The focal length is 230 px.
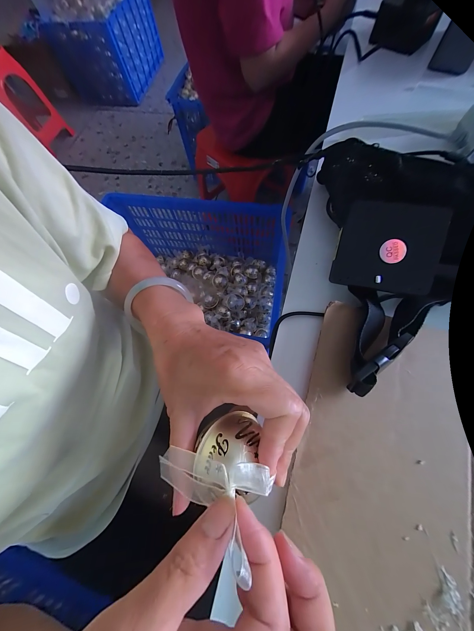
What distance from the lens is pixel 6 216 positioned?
0.475 feet

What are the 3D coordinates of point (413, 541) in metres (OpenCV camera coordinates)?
(0.126, 0.160, 0.164)

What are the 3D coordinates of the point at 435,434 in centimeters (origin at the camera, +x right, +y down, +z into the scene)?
(16.2, 9.6, 18.8)

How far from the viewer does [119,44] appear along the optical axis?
5.666ft

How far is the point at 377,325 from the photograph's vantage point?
20.5 cm

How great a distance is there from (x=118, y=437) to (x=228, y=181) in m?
1.123

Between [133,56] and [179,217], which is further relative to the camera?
[133,56]

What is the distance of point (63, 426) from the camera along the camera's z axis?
8.25 inches

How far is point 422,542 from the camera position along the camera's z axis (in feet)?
0.538

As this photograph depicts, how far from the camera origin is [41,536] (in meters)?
0.276

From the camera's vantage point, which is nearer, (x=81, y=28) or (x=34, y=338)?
(x=34, y=338)

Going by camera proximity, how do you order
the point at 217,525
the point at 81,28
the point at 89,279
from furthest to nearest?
the point at 81,28 → the point at 89,279 → the point at 217,525

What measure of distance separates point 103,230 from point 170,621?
0.272 m

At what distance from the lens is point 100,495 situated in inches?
11.65

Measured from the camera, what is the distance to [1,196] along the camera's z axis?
0.458ft

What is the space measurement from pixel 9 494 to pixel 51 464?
33 mm

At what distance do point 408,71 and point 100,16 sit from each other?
2568 millimetres

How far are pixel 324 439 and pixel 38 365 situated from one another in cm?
23.0

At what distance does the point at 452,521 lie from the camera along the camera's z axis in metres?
0.167

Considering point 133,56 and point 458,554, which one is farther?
point 133,56

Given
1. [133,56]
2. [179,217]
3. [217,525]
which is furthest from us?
[133,56]

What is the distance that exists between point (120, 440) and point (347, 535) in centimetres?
26.1

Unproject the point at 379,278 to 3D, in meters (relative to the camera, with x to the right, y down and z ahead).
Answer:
(0.129, -0.034, 0.208)
